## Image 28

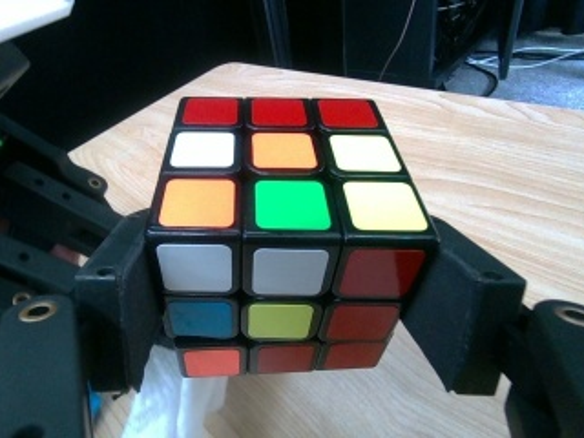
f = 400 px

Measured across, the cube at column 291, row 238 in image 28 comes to 2.2 inches.
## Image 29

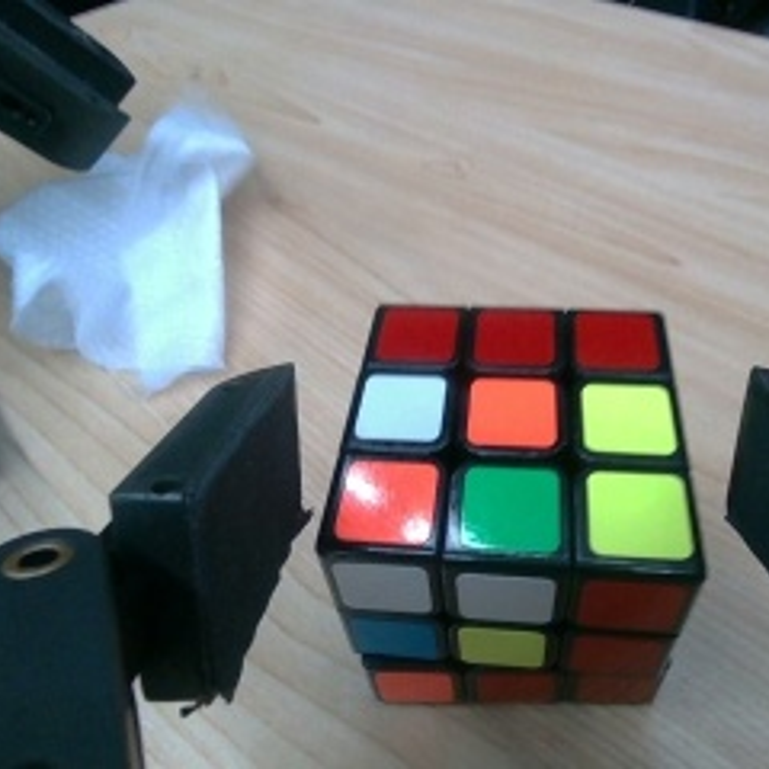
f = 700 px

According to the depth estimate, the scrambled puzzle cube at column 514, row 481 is 3.5 inches from the camera.
